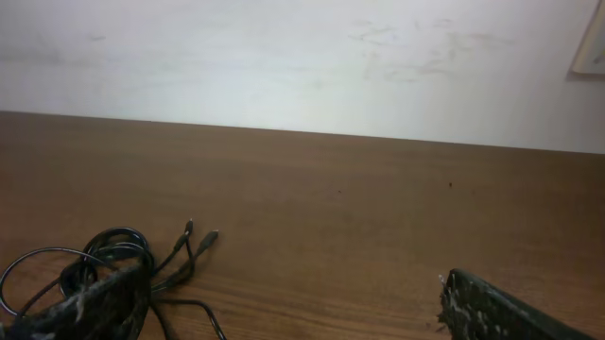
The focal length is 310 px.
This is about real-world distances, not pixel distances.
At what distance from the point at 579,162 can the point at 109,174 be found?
0.785m

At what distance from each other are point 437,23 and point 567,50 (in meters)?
0.212

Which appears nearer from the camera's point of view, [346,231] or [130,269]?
[130,269]

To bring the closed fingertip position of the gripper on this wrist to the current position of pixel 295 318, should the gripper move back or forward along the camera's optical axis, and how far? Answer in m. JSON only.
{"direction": "forward", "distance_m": 0.174}

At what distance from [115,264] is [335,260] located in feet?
0.756

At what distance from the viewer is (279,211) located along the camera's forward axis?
401 millimetres

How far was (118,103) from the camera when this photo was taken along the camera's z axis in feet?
2.235

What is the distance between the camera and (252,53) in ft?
1.906

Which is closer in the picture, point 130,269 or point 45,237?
point 130,269

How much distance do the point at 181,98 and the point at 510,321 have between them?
679 millimetres

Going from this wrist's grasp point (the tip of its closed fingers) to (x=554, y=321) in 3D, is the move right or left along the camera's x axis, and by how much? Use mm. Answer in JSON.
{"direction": "right", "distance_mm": 53}

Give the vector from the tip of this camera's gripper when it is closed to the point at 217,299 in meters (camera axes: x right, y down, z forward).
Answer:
(-0.076, 0.087, 0.190)

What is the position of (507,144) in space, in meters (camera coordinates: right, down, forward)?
(0.395, -0.046, 0.580)

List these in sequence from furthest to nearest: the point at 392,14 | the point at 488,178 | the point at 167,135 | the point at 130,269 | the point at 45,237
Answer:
1. the point at 167,135
2. the point at 392,14
3. the point at 488,178
4. the point at 45,237
5. the point at 130,269

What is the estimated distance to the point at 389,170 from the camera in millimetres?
496

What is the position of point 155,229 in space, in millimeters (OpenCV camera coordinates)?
(-175, 73, 371)

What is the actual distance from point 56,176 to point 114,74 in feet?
0.900

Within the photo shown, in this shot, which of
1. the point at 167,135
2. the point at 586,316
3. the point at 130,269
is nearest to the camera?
the point at 130,269

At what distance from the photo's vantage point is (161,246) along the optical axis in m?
0.344

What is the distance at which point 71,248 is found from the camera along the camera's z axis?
33.6 centimetres

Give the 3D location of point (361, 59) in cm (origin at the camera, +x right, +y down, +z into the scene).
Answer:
(11.2, -19.8, 55.4)

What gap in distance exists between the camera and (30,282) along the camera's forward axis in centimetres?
30.0

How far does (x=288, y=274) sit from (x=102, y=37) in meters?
0.619

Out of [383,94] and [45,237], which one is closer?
[45,237]

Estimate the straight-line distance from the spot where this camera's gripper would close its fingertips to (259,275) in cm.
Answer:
23.1

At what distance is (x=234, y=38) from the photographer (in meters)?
0.574

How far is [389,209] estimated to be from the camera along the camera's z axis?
0.406 m
